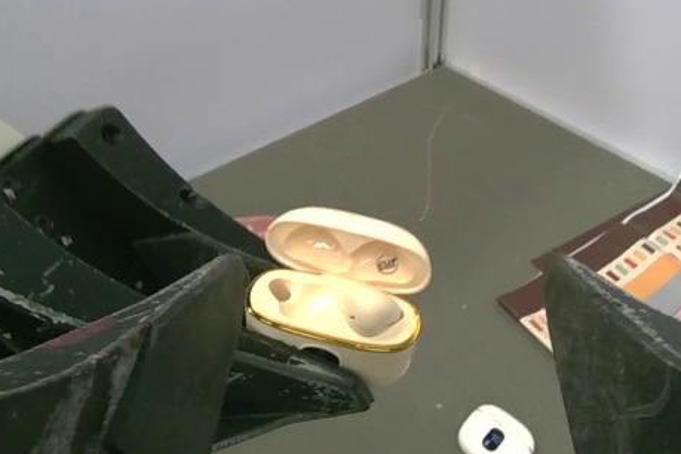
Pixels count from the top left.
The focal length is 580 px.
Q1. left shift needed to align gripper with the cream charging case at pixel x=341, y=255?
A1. yes

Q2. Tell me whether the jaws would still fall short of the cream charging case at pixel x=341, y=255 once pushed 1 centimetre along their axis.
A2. yes

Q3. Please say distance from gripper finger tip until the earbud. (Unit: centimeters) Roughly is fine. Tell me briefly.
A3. The earbud sits 3 centimetres from the gripper's fingertips.

